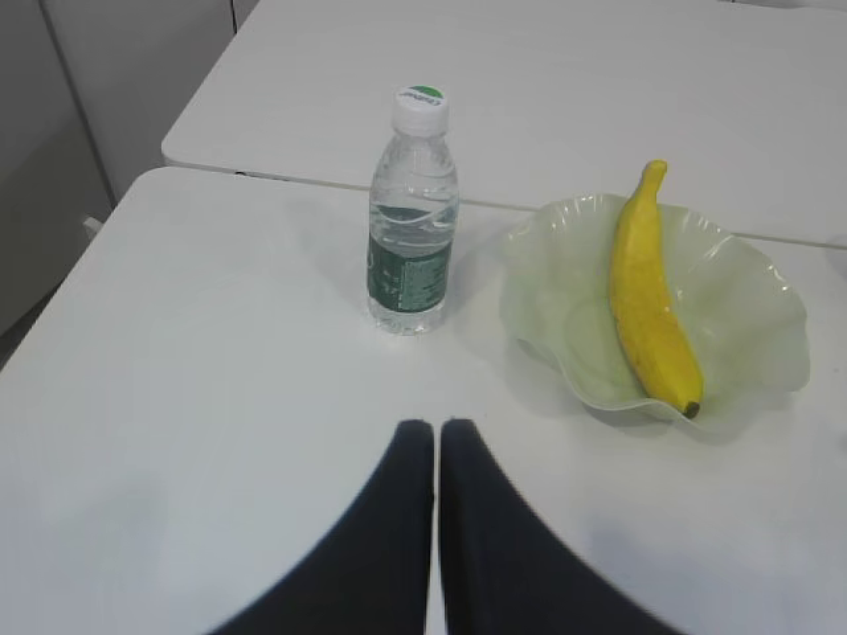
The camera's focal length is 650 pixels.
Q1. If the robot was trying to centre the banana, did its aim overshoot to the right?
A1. no

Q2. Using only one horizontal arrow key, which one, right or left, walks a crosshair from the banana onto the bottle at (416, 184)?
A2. left

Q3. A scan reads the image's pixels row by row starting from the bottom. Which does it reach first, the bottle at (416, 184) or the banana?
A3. the banana

